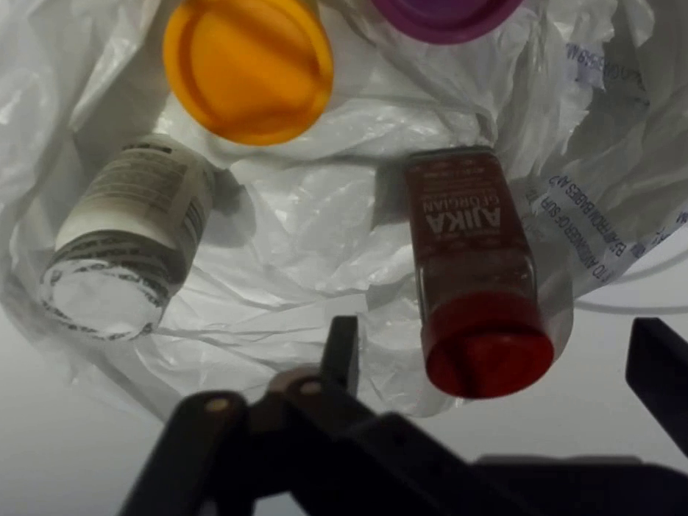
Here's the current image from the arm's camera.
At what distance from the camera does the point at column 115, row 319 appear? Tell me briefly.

Around 197 mm.

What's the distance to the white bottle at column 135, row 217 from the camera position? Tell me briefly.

Roughly 198 mm.

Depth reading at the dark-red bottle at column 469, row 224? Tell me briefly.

It's about 200 mm away.

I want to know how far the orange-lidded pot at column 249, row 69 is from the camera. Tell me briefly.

The depth is 171 mm.

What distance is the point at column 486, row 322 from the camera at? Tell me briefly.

I'd say 169 mm.

